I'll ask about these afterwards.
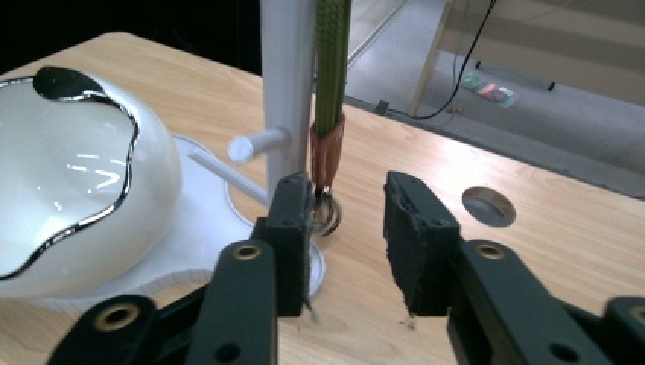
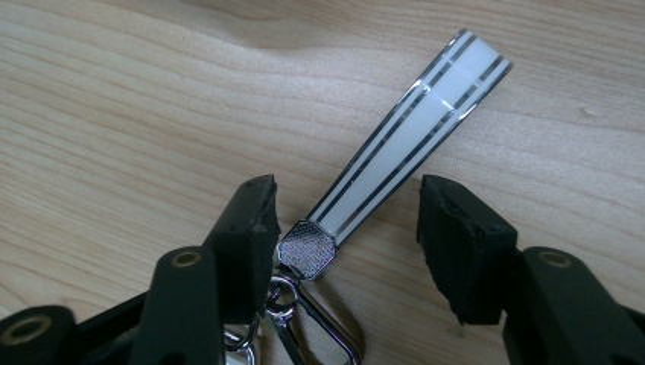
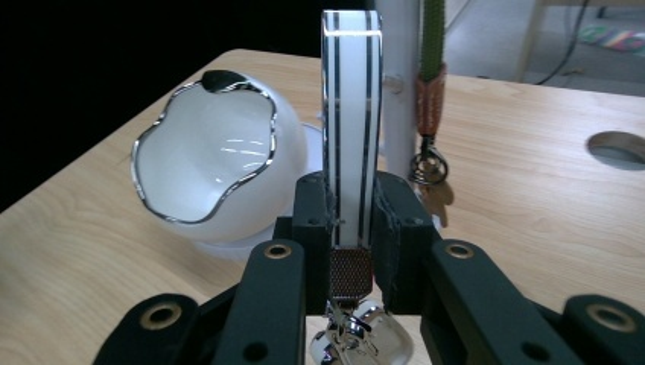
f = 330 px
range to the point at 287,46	1.57 metres
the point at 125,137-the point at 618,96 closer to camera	the point at 618,96
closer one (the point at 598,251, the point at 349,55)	the point at 349,55
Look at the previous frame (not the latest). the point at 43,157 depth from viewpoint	0.13 metres
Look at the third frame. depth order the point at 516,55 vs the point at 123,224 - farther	the point at 516,55
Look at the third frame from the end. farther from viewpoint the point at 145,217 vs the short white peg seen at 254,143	the point at 145,217
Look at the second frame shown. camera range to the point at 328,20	0.11 metres
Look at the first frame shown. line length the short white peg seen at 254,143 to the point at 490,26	1.36 metres
